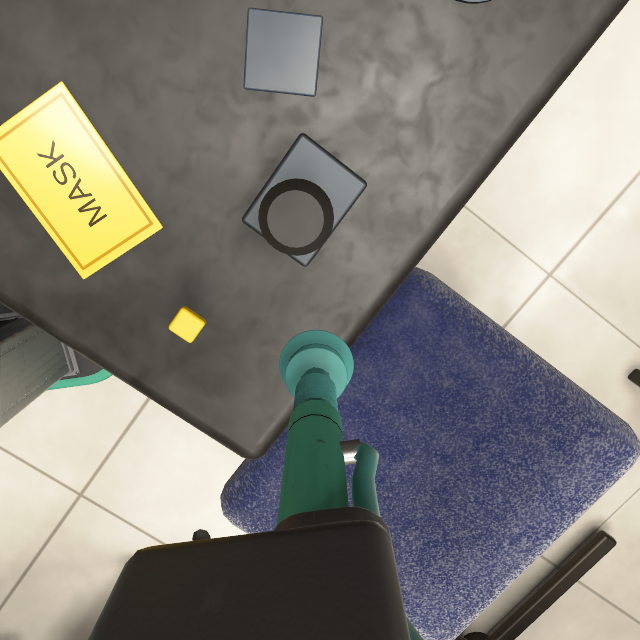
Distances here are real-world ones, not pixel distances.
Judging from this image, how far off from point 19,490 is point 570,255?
154.2 cm

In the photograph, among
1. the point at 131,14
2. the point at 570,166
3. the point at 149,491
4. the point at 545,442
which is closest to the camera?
the point at 131,14

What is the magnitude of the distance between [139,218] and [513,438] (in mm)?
589

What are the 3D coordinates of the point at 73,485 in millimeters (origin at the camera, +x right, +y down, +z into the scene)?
(-664, 446, 1409)

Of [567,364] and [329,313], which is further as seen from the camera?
[567,364]

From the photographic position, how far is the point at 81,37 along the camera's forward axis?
421 millimetres

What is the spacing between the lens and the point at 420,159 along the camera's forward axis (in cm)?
44.7

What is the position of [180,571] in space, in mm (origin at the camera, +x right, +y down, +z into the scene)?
(-15, 27, 57)

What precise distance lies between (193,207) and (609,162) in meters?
1.076

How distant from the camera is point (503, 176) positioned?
1.184 m

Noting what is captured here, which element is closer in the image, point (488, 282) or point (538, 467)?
point (538, 467)

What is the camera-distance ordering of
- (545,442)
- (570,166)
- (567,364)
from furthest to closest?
(567,364)
(570,166)
(545,442)

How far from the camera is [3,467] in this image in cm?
139.4

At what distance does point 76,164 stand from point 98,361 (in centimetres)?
18.1

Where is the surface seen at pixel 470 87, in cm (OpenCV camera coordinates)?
(12.4, -19.2, 43.1)

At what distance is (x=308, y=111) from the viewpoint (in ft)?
1.432

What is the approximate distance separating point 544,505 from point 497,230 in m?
0.655

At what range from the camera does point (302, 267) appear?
473 mm

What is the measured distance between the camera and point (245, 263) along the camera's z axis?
472mm

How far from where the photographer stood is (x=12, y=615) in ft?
5.023

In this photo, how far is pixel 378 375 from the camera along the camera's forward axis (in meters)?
0.728

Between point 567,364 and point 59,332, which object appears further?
point 567,364

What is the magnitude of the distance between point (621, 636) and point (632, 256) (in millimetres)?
1144
